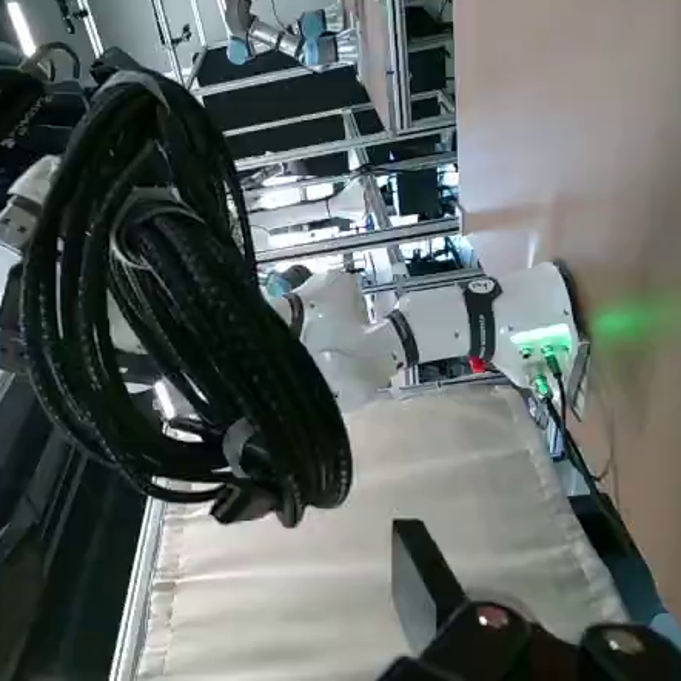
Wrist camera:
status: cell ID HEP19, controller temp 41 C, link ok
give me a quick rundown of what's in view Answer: A thick bundle of looped black cable takes up the left side, in front of a pale fabric-covered surface. Behind it is a white robot arm with a green-lit base next to a plain light brown panel. Metal framing and another grey and blue robot arm are visible toward the top.
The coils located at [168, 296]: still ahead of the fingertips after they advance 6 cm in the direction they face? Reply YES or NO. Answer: NO
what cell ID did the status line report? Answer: The cell ID is HEP19.
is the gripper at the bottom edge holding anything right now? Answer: No, the black gripper parts at the bottom edge don't appear to be holding anything.
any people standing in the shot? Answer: No, nobody in view.
